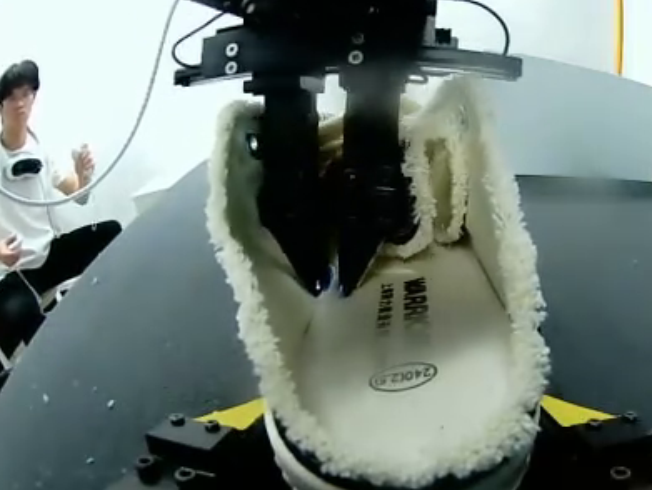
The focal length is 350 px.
More than 10 inches between the camera and the point at 339,304? Return a boolean.

False

More than 4 inches between the camera and the point at 167,477? Return a boolean.

False

More than 2 inches between the camera and the point at 190,450? Return a boolean.

True

More than 6 inches between the camera and the point at 644,237? Return a boolean.

True

More than 76 inches between the camera and the point at 456,22? Return a boolean.

False

More than 9 inches between the camera and the point at 427,30? Return a boolean.

False

What's the depth to the point at 417,382? Answer in inches.

3.3 inches

Quick check: how far is the point at 190,450 from the point at 644,237? Answer in inches.

12.3 inches

